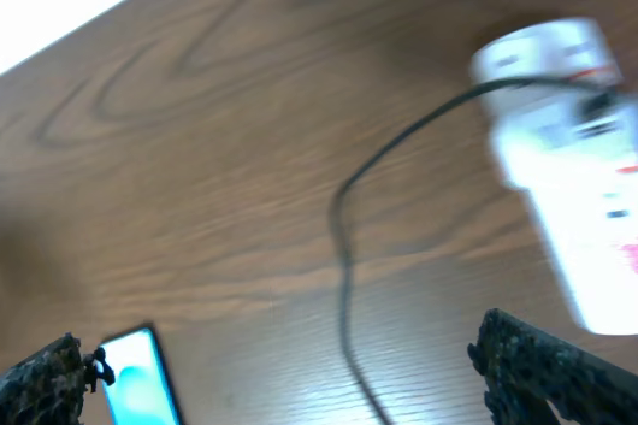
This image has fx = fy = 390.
1. Give the sideways, vertical and forward/back distances from the fingertips to the phone at pixel (143, 405). Tell me briefly.
Should be 11.8 cm to the left, 25.1 cm down and 19.1 cm forward.
